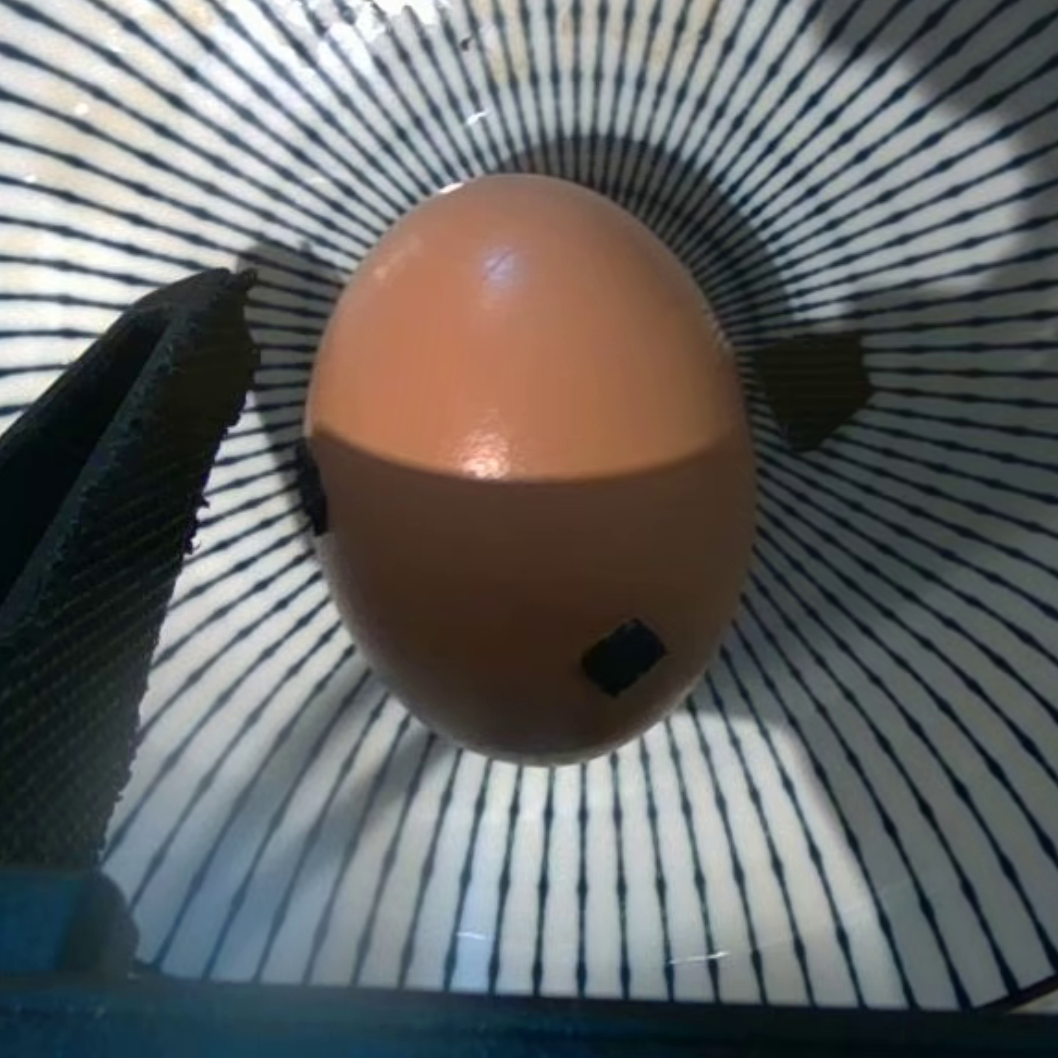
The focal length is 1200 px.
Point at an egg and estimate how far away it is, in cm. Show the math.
Location: (524, 394)
Edge pixels: (494, 177), (571, 758)
Size in pixels = sqrt((571 - 494)**2 + (758 - 177)**2) = 586 px
Physical size ~ 5.3 cm
Depth = focal length * physical size / size in pixels = 1200 * 5.3 / 586 = 10.9 cm
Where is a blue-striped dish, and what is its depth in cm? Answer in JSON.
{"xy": [1034, 24], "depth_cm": 12.1}
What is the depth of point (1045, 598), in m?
0.148
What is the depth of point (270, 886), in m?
0.157
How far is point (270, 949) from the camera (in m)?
0.154
